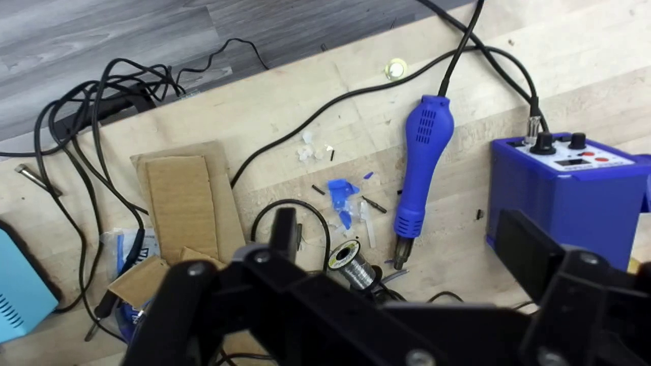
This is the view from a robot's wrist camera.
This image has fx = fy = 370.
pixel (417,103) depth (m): 0.462
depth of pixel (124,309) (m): 0.520
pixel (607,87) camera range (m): 0.467
